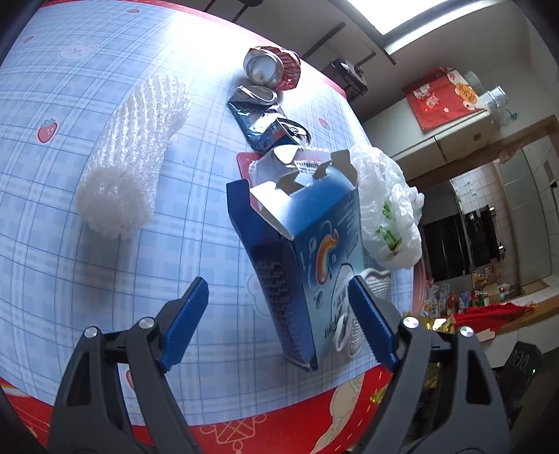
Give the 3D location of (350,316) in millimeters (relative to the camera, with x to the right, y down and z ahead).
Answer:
(56, 73, 153)

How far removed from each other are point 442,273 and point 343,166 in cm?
336.3

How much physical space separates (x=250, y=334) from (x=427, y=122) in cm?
165.9

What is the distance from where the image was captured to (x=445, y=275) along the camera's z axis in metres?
2.406

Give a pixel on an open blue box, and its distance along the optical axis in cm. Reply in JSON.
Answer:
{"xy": [304, 254], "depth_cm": 12.4}

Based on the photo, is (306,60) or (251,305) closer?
(251,305)

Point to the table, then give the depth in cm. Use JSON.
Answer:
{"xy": [104, 244], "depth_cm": 11.9}

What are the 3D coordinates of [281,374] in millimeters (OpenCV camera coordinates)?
(2, 146, 172)

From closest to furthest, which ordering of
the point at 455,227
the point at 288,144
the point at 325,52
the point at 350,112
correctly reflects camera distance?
the point at 288,144 → the point at 350,112 → the point at 325,52 → the point at 455,227

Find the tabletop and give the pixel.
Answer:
(70, 279)

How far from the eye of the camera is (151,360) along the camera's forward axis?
1.79 inches

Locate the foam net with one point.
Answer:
(129, 153)

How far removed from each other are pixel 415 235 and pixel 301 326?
21.2cm

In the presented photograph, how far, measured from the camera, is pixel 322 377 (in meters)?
0.197

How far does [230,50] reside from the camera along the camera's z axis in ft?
0.889

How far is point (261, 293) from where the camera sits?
18.9 cm

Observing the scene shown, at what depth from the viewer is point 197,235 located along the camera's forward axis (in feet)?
0.553

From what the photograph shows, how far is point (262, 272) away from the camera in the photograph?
12.5 centimetres

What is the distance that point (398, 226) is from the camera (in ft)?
0.835

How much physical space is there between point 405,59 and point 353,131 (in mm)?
1406
